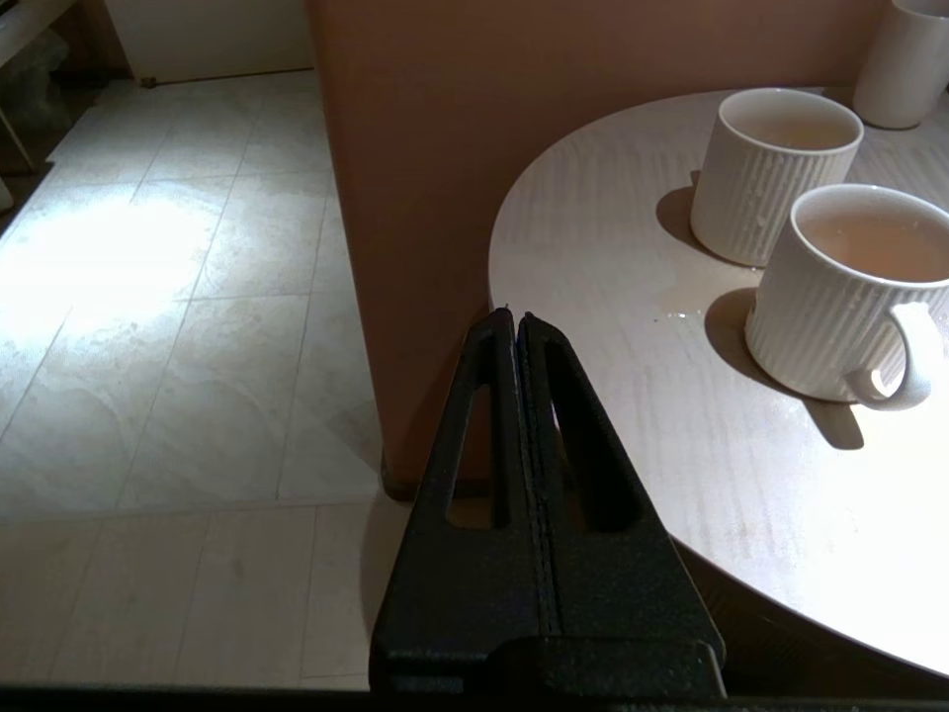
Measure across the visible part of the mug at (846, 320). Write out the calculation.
Physical size ≈ 12.5 cm
Endpoints: (813, 396), (903, 193)
Size in pixels = √((903 - 813)² + (396 - 193)²) = 222 px
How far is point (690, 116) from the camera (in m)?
0.64
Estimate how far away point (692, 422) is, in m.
0.37
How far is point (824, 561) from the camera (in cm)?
30.7
